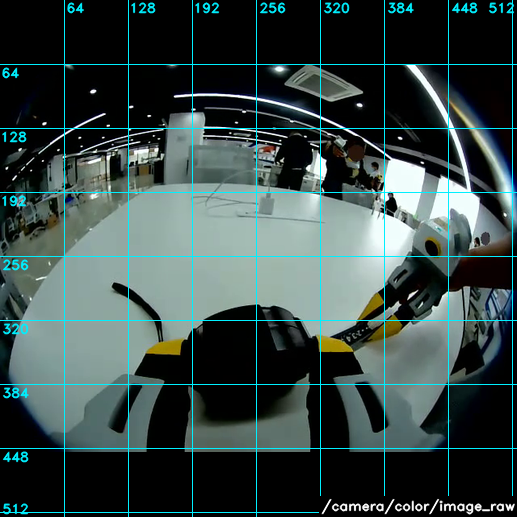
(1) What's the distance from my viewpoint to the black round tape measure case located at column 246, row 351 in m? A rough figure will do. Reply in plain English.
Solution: The distance from the camera to the black round tape measure case located at column 246, row 351 comes out to 0.08 meters.
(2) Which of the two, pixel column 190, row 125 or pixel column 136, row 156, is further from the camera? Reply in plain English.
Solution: Between pixel column 190, row 125 and pixel column 136, row 156, the more distant from the lens is pixel column 136, row 156.
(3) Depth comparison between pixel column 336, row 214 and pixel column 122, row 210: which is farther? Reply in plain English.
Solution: Of pixel column 336, row 214 and pixel column 122, row 210, the more distant from the viewpoint is pixel column 336, row 214.
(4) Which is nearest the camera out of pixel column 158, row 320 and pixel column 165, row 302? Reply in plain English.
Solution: Comparing pixel column 158, row 320 and pixel column 165, row 302, the smaller distance from the camera belongs to pixel column 158, row 320.
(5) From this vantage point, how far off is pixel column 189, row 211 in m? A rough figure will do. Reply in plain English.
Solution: The depth of pixel column 189, row 211 is 0.48 meters.
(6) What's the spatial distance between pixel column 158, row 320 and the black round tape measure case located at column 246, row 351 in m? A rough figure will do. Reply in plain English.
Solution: A string stretched from pixel column 158, row 320 to the black round tape measure case located at column 246, row 351 would measure 0.14 meters.
